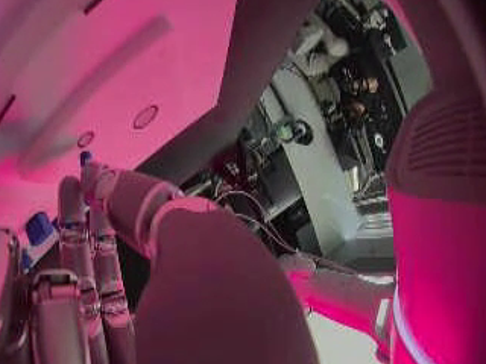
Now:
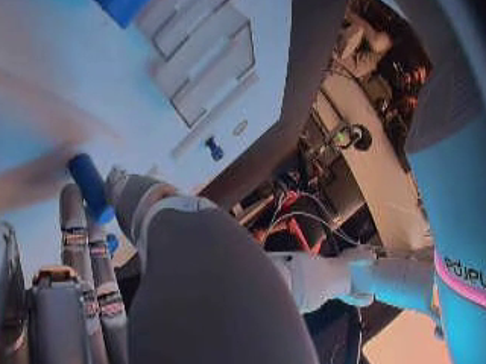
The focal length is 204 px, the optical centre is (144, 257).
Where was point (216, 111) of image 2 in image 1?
[87, 88]
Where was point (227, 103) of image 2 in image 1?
[108, 73]
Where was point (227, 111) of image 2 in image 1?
[110, 87]
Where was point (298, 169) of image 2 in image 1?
[237, 160]
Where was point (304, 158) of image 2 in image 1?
[244, 147]
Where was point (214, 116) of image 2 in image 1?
[84, 96]
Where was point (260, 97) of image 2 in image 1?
[183, 68]
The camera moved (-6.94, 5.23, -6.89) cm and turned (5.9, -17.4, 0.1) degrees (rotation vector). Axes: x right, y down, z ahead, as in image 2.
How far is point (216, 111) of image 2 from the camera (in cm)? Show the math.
In image 1: (87, 88)
Lens distortion: too large to triangulate
Depth by eye ≈ 16.9 cm
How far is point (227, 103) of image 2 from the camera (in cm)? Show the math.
In image 1: (108, 73)
Lens distortion: too large to triangulate
Depth by eye ≈ 16.4 cm
